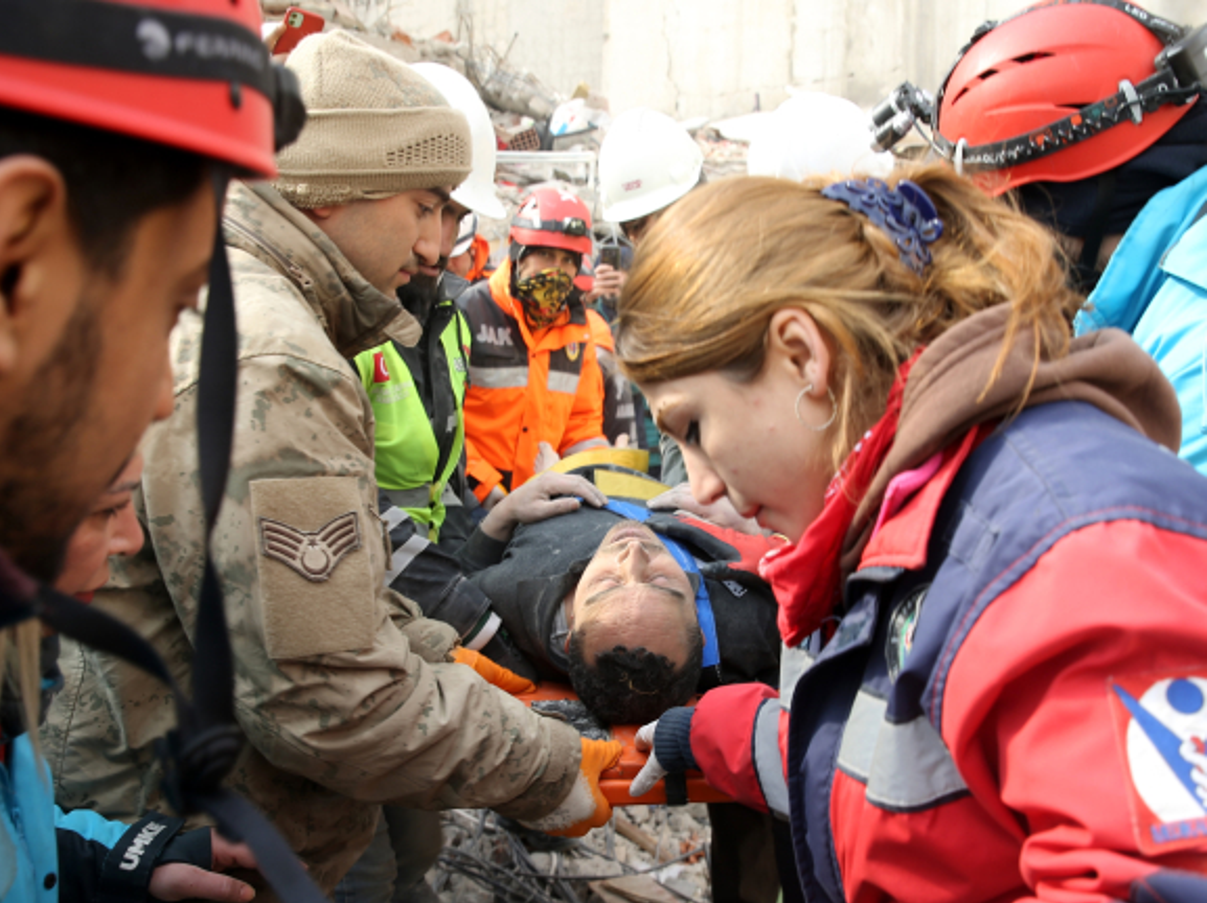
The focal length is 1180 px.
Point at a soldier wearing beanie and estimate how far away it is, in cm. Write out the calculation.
Location: (314, 517)
Opposite edges: (314, 874), (327, 34)
Apparent size = √((327 − 314)² + (874 − 34)²) = 840 px
Real size ≈ 84.1 cm
Distance = focal length × real size / apparent size = 1180 × 84.1 / 840 = 118.1 cm
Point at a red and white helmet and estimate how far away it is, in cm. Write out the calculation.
Location: (553, 220)
Opposite edges: (513, 216), (593, 228)
Apparent size = √((593 − 513)² + (228 − 216)²) = 81 px
Real size ≈ 19.3 cm
Distance = focal length × real size / apparent size = 1180 × 19.3 / 81 = 281.2 cm
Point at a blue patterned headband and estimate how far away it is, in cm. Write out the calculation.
Location: (894, 216)
Opposite edges: (835, 182), (936, 241)
Apparent size = √((936 − 835)² + (241 − 182)²) = 117 px
Real size ≈ 9.6 cm
Distance = focal length × real size / apparent size = 1180 × 9.6 / 117 = 96.8 cm
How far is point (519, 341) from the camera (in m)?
2.774
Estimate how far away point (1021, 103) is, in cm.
141.2
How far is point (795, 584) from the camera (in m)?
0.994
